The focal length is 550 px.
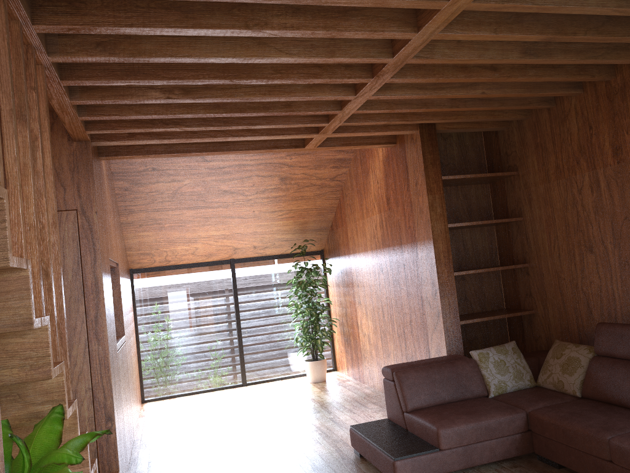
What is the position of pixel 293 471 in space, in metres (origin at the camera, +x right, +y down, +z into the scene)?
(-0.20, 1.52, 3.59)

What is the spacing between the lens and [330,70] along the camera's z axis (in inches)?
115

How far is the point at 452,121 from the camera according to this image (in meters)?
4.09

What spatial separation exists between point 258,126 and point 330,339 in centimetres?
324

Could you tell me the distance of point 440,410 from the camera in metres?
3.49

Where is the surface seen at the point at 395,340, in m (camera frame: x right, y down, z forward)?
(0.66, 0.94, 5.08)

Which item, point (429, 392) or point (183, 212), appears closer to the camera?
point (429, 392)

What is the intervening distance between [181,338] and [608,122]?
5021 mm

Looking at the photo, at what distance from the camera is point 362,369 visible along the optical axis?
6050 millimetres

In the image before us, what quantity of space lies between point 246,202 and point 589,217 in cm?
345

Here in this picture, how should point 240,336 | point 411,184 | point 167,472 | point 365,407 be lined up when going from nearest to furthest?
1. point 167,472
2. point 411,184
3. point 365,407
4. point 240,336

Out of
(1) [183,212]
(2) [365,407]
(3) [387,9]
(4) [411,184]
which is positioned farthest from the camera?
(1) [183,212]

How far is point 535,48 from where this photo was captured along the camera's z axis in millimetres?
2962

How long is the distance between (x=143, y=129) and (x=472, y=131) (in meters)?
2.60

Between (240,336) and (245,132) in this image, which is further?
(240,336)

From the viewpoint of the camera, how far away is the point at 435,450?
3166mm

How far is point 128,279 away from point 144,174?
4.50 ft

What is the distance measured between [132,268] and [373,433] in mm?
3919

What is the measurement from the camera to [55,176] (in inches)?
137

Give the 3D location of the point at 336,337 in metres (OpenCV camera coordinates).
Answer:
(0.15, 1.23, 6.88)

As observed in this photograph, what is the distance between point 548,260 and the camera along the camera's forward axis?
4213 mm

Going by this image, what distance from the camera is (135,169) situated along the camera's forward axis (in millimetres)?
5124

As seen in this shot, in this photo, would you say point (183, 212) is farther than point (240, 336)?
No
